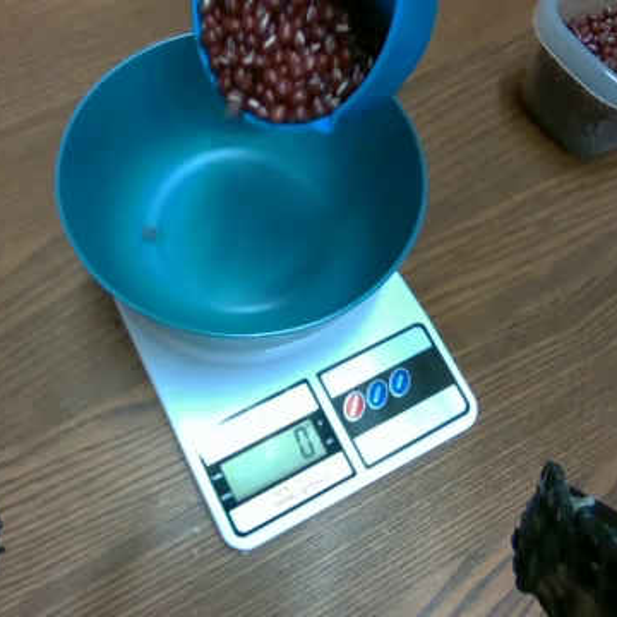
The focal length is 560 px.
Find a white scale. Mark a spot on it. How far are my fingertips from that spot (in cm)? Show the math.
Where the fingertips would meet: pixel (261, 507), depth: about 9.5 cm
White scale: pixel (305, 413), depth: about 29.0 cm
Ahead = object depth - fingertip depth = 29.0 - 9.5 = 19.5 cm
Right of the fingertips: about 2.1 cm
Down from the fingertips: about 2.0 cm
Straight-line distance = sqrt(ahead^2 + right^2 + down^2) = sqrt(19.5^2 + 2.1^2 + 2.0^2) = 19.7 cm
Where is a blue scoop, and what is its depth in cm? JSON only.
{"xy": [374, 93], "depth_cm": 19.5}
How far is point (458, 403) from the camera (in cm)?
29.9
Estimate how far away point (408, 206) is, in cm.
26.0
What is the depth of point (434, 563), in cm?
28.2
